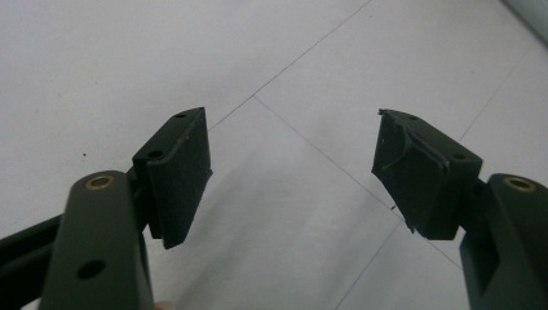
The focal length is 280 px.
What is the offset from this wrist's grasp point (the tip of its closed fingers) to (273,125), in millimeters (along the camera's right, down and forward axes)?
(-5, -10, 32)

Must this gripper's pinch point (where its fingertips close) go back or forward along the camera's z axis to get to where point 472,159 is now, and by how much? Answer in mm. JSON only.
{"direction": "back", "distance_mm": 35}

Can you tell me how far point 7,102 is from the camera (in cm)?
14.0

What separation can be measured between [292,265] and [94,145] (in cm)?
10.7

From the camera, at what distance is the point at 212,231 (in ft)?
0.384

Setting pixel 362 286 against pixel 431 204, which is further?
pixel 362 286

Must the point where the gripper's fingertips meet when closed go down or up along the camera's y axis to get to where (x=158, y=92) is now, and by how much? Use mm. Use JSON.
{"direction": "up", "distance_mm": 28}

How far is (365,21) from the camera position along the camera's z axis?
0.172 meters

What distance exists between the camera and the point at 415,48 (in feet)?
0.536

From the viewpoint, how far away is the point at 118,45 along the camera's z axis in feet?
0.521

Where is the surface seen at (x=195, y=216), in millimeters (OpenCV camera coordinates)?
(-33, 26, 120)

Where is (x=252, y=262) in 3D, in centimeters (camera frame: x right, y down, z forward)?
(-0.9, 4.3, 11.3)

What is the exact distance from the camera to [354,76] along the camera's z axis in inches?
6.07

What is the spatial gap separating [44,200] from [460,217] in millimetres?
157

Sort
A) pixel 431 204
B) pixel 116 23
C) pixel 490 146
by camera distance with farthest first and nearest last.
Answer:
pixel 116 23 → pixel 490 146 → pixel 431 204

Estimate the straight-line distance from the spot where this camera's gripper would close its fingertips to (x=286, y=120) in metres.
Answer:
0.036

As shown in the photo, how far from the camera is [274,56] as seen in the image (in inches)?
6.25

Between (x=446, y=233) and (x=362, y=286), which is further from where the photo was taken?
(x=362, y=286)

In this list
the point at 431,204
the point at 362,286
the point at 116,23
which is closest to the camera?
the point at 431,204

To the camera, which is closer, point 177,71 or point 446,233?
point 446,233

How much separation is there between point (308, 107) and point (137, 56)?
0.327 feet

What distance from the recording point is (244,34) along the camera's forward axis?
166 mm

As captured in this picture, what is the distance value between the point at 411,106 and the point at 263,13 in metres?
0.104

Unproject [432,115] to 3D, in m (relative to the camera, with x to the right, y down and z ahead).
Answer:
(0.082, -0.021, 0.144)

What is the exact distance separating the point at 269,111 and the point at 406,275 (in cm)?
9.5

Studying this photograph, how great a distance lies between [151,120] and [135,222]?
3.50 inches

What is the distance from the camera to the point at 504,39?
6.63 inches
